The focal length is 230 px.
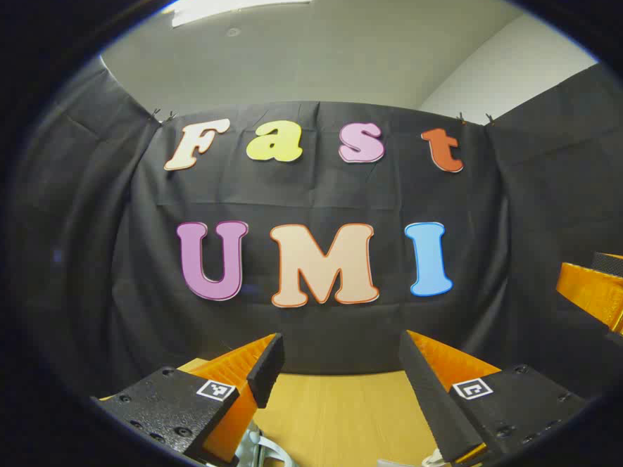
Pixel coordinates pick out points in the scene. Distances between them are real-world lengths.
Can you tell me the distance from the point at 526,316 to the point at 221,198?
125.1cm

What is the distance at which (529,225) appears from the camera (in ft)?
1.932

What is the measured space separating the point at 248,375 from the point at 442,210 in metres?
0.826

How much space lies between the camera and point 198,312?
27.41 inches

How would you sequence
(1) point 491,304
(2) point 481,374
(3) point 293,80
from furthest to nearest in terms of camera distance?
(3) point 293,80
(1) point 491,304
(2) point 481,374

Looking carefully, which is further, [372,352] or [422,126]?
[422,126]

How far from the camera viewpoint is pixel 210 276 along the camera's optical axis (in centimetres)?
70.7

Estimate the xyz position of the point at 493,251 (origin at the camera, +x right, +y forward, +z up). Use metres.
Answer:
(0.714, 0.678, -0.078)

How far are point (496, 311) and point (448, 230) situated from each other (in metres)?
0.424

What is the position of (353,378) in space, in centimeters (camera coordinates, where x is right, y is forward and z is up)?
(12.0, 59.9, -55.4)

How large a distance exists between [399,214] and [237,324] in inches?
27.46

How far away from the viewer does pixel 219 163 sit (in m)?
0.797

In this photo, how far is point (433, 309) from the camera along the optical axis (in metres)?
0.638

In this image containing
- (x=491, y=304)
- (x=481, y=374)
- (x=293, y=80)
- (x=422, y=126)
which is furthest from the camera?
(x=293, y=80)

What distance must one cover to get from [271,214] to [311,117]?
1.739 ft

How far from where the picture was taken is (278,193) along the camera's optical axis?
2.472ft

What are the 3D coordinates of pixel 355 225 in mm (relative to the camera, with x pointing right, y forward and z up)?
(141, 707, 30)

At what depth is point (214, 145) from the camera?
2.695ft

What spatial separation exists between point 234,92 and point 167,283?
97.54 inches

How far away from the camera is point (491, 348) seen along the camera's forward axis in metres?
0.539

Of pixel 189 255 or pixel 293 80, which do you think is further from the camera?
pixel 293 80

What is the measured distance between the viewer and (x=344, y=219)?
72.4 cm

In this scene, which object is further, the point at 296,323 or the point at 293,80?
the point at 293,80
